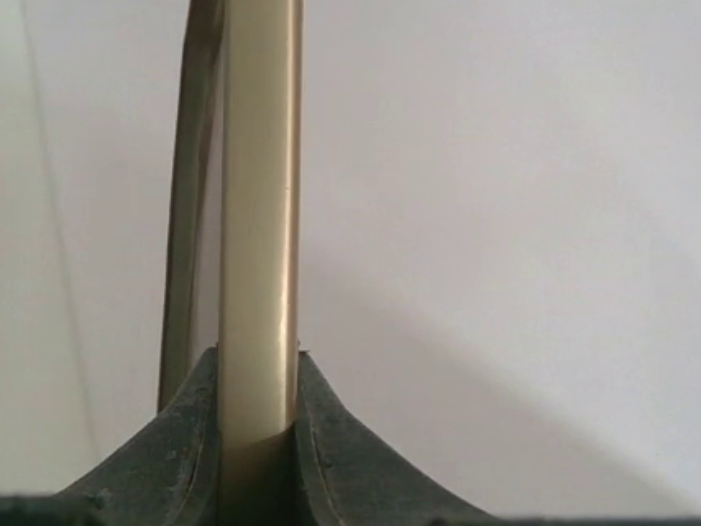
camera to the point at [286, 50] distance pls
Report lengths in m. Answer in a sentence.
The distance between the lens and the point at [286, 50] is 0.102 m.
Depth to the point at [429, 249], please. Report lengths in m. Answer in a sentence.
The range from the camera to the point at [429, 249] is 0.707 m.
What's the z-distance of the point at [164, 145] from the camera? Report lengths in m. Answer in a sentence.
The z-distance from the camera to the point at [164, 145] is 0.699 m.
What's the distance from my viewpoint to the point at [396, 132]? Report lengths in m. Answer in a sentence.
The estimated depth of the point at [396, 132] from the camera is 0.695 m.
